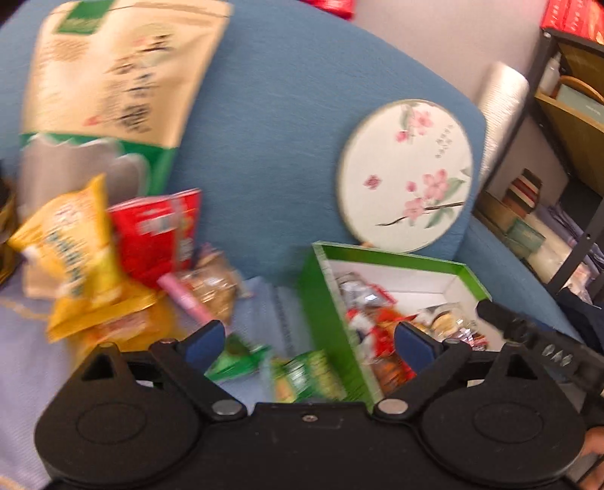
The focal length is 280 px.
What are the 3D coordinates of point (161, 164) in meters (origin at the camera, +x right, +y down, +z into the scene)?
(-0.127, -0.080, 0.206)

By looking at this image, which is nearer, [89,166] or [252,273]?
[89,166]

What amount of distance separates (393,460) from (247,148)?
27.2 cm

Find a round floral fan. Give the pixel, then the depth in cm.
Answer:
(406, 175), 31.1 cm

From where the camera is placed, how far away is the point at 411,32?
12.04 inches

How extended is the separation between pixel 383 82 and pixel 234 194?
0.220m

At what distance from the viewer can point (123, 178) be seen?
0.601 feet

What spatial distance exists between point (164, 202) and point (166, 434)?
0.208 metres

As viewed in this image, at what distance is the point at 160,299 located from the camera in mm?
210

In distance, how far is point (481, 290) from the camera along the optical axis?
37.4cm

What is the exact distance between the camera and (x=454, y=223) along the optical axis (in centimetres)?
39.2

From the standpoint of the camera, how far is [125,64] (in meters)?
0.145

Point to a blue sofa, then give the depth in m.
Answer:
(272, 124), 0.257 m

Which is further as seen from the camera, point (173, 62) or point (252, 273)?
point (252, 273)

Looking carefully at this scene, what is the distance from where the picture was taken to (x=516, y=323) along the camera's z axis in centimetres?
17.5

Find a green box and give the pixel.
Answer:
(321,301)

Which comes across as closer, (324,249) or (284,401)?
(284,401)

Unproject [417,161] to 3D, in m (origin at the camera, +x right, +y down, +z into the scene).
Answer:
(0.128, -0.116, 0.305)

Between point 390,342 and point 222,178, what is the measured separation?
231mm

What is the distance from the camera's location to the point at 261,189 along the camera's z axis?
281 millimetres
